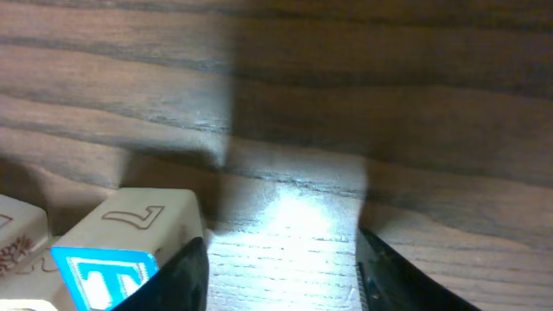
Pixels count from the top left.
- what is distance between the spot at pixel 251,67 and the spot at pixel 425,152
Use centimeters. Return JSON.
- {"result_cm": 5.6}
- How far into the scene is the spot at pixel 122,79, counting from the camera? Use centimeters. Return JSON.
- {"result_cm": 8.4}
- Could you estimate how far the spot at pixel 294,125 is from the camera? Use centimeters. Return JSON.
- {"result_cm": 8.4}
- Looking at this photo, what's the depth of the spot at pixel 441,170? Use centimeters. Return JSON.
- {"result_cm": 8.4}
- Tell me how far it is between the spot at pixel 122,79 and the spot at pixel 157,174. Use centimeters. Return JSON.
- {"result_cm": 3.2}
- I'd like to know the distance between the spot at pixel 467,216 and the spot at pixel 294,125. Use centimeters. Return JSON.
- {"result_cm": 6.3}
